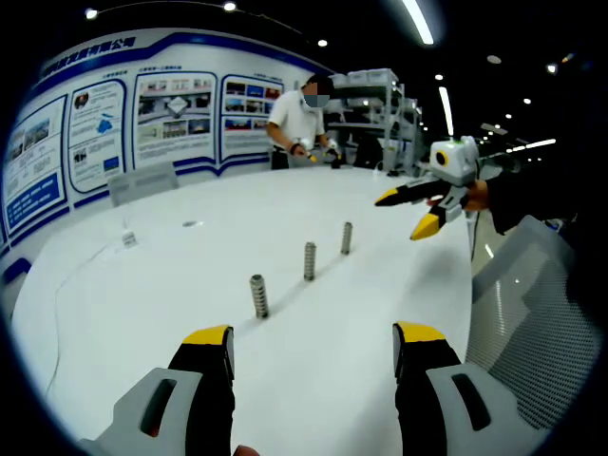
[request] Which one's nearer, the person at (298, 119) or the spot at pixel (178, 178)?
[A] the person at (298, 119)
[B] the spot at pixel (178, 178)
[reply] A
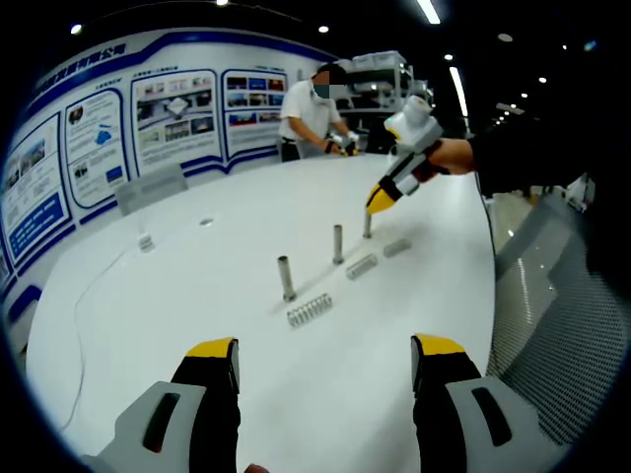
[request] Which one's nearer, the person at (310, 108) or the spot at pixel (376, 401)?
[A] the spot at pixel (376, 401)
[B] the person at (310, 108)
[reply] A
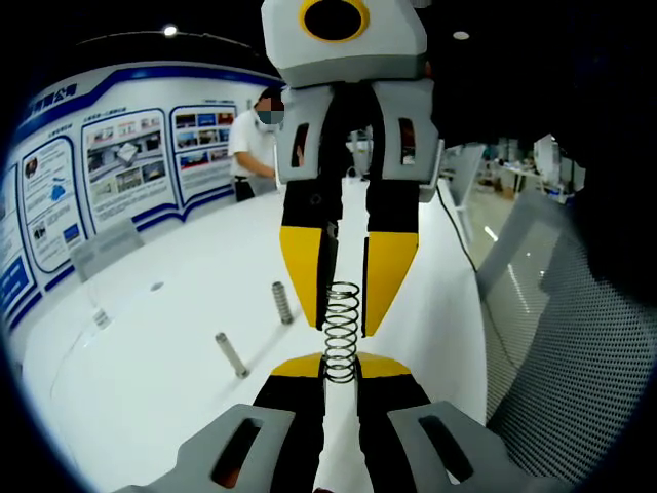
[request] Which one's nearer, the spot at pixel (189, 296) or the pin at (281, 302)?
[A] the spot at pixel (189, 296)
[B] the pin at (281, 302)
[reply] B
